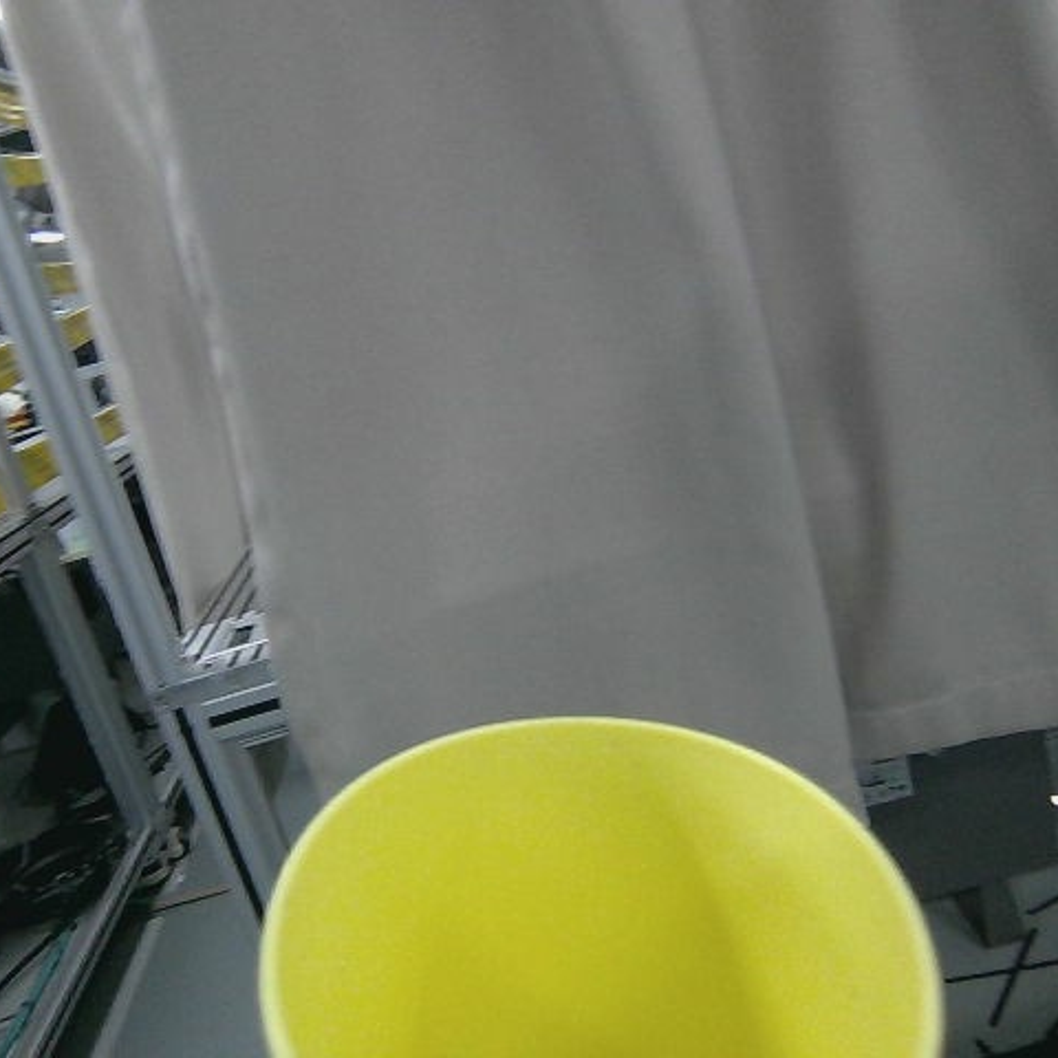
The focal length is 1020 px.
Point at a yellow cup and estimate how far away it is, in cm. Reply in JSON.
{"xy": [591, 887], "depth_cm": 14.8}
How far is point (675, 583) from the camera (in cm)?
78.8
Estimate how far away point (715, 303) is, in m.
0.705
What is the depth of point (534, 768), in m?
0.145
